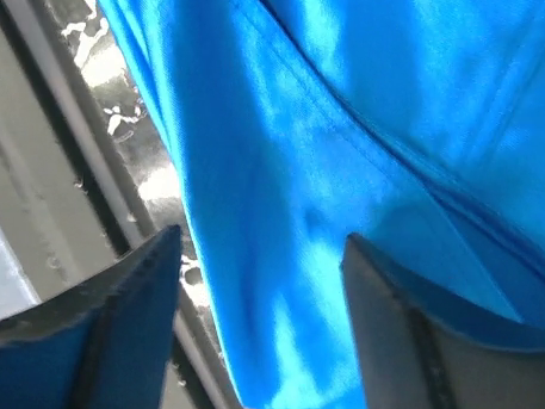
Query: Can you tell how far the surface at x=353, y=63 is from the camera? (Unit: m) Just the number.
Result: 0.136
Query: Of the surface at x=261, y=141 and the surface at x=105, y=241, is the latter farther from the camera? True or false?
Result: True
Query: How far back from the lens is the surface at x=72, y=143? (Unit: m) Just the number.
Result: 0.248
Query: What distance separates the surface at x=435, y=272 from the camera? (Unit: m) Just the number.
Result: 0.153
Query: From the surface at x=72, y=143, how far is the surface at x=435, y=272? (Unit: m) Just the number.
Result: 0.195
Query: Which lies at a shorter distance from the camera: the surface at x=242, y=279 or the surface at x=72, y=92?
Result: surface at x=242, y=279
